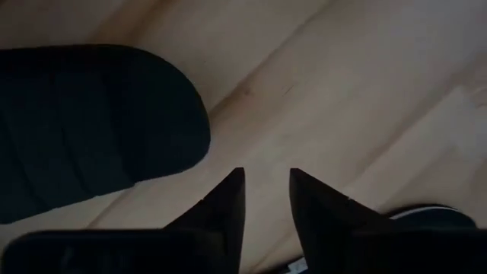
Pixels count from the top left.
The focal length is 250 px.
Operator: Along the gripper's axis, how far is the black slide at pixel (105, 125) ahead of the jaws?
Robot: 52 mm
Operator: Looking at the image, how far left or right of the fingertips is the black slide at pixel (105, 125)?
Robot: left by 99 mm
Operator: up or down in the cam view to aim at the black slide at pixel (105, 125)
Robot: up
